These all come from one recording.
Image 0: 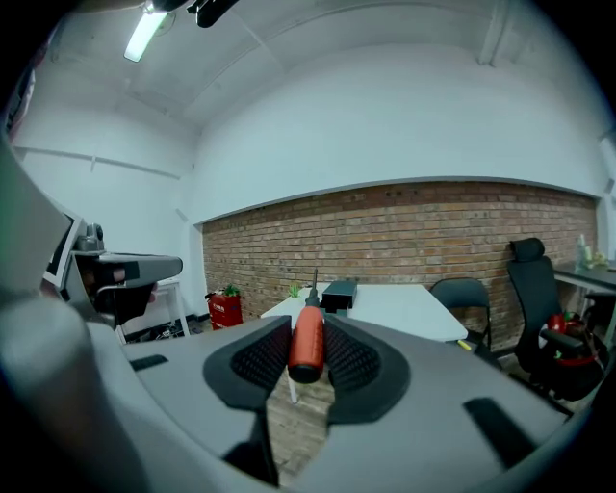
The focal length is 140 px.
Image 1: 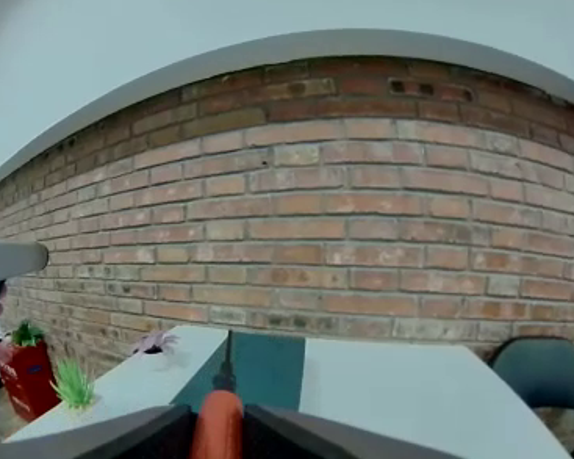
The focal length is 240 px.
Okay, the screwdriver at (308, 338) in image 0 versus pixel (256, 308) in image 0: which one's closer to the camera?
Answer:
the screwdriver at (308, 338) in image 0
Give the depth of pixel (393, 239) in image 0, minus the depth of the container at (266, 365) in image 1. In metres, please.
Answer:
0.576m
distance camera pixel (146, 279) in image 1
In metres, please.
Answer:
0.617m
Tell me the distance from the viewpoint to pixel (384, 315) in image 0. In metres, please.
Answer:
0.518m
